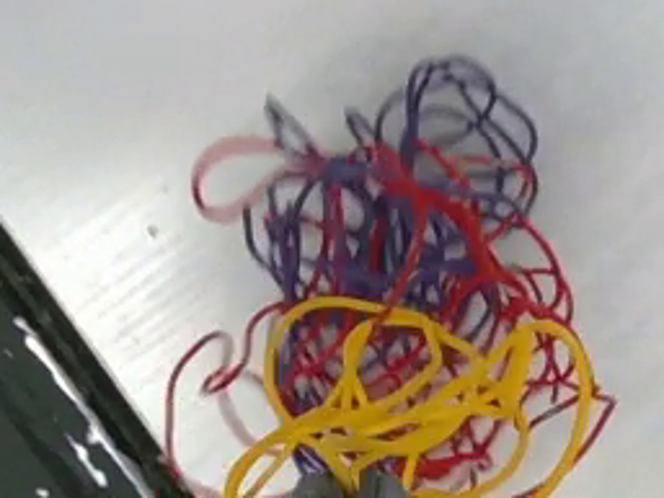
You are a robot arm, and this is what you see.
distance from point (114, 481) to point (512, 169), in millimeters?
138

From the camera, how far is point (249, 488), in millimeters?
298

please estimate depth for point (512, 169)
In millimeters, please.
305

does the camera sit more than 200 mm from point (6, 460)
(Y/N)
Y.

